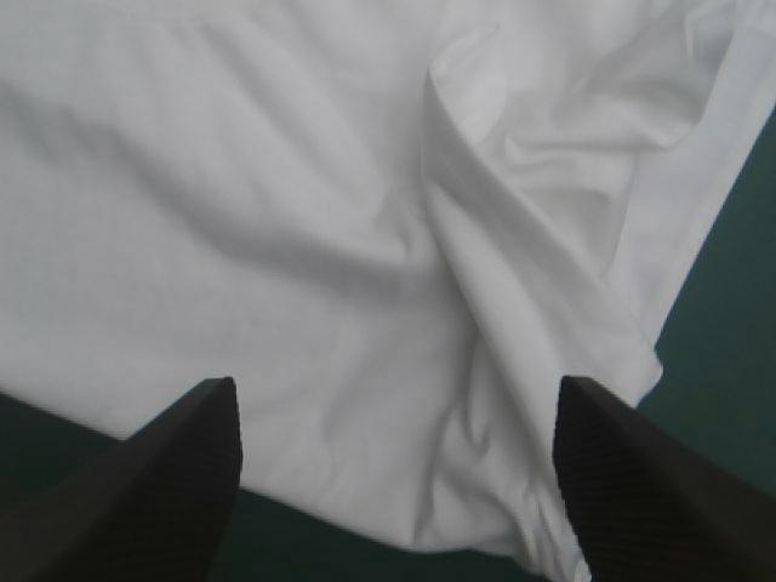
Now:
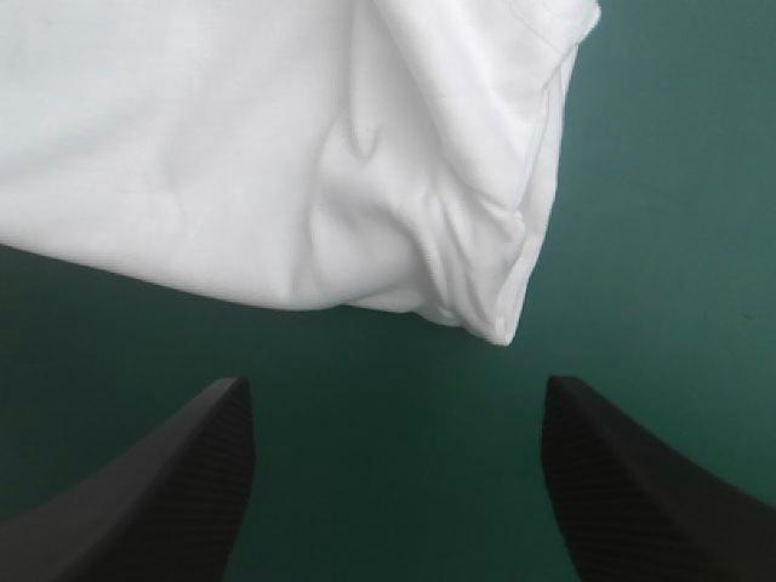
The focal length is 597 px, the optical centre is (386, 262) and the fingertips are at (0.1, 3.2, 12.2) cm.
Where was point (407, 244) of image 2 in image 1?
[507, 520]
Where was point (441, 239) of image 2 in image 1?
[535, 523]
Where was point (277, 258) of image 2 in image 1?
[403, 511]
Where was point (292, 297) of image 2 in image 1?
[414, 544]
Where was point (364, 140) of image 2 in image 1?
[477, 433]
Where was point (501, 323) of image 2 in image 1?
[578, 577]
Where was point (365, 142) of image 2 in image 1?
[478, 435]
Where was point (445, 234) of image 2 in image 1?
[538, 520]
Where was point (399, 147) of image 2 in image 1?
[504, 446]
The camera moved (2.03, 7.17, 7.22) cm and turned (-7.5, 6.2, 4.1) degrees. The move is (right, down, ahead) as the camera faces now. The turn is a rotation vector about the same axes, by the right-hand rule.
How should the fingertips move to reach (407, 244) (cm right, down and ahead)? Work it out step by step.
In image 1: (507, 520)
Lens distortion: small
With the camera's turn undone = (507, 520) rotated by (7.5, -6.2, -4.1) degrees = (451, 422)
Disparity in y = 422 − 244 = 178 px
Pixels from centre = 422 − 262 = 160 px
Depth = (focal length × move down − pixels from centre × move ahead) / disparity = (597 × 7.17 − 160 × 7.22) / 178 = (4280.49 − 1155.2) / 178 = 3125.29 / 178 = 17.6 cm
Right of the camera = (x − centre x) × depth / focal length = (407 − 386) × 17.6 / 597 = 0.6 cm
Down from the camera = (y − centre y) × depth / focal length = (244 − 262) × 17.6 / 597 = -0.5 cm
Offset = (right, down, depth) − fingertips = (0.6, -0.5, 17.6) − (0.1, 3.2, 12.2) = (0.5, -3.7, 5.4) cm
Between the fingers? no
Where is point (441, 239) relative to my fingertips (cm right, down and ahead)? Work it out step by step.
In image 1: (535, 523)
Lens distortion: small
With the camera's turn undone = (535, 523) rotated by (7.5, -6.2, -4.1) degrees = (477, 422)
Disparity in y = 422 − 239 = 183 px
Pixels from centre = 422 − 262 = 160 px
Depth = (focal length × move down − pixels from centre × move ahead) / disparity = (597 × 7.17 − 160 × 7.22) / 183 = (4280.49 − 1155.2) / 183 = 3125.29 / 183 = 17.1 cm
Right of the camera = (x − centre x) × depth / focal length = (441 − 386) × 17.1 / 597 = 1.6 cm
Down from the camera = (y − centre y) × depth / focal length = (239 − 262) × 17.1 / 597 = -0.7 cm
Offset = (right, down, depth) − fingertips = (1.6, -0.7, 17.1) − (0.1, 3.2, 12.2) = (1.5, -3.9, 4.9) cm
Between the fingers? no
